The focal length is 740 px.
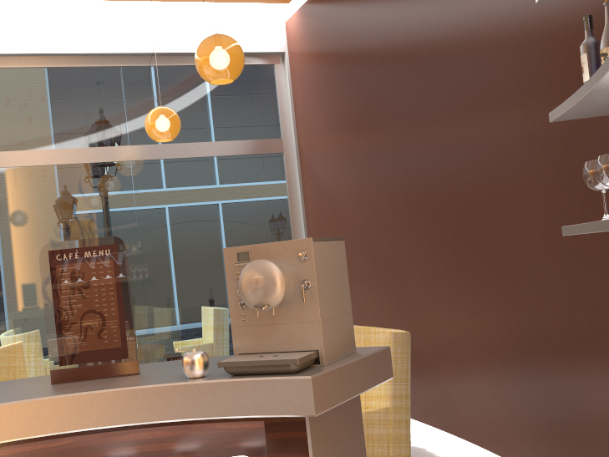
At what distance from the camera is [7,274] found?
6.42m

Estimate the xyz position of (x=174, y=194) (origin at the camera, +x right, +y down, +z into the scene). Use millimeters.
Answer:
(-1247, -328, 7039)

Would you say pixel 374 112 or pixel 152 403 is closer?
pixel 152 403

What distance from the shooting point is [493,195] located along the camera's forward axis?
4260 millimetres

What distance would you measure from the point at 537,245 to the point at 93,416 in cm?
259

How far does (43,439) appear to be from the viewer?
191 centimetres

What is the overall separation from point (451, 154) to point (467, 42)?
2.32 ft

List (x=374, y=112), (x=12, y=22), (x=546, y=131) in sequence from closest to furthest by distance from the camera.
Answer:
(x=546, y=131) < (x=374, y=112) < (x=12, y=22)

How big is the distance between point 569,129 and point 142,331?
15.1ft

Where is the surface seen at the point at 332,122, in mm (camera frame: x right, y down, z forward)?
(250, -943, 6648)

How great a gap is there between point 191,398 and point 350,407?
0.50 m

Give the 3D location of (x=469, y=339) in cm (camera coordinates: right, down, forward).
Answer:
(104, 71, 475)

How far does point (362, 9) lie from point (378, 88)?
679 mm

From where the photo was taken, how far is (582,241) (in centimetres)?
328

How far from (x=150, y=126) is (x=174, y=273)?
1606 mm

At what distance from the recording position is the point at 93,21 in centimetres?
680

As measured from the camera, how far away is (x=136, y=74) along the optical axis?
700 centimetres

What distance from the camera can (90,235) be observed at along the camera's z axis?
6.72 metres

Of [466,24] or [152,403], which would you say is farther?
[466,24]

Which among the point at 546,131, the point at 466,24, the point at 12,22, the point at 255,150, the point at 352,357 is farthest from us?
the point at 255,150

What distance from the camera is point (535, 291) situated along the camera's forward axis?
3862 mm

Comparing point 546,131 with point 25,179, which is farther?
point 25,179

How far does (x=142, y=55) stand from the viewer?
277 inches
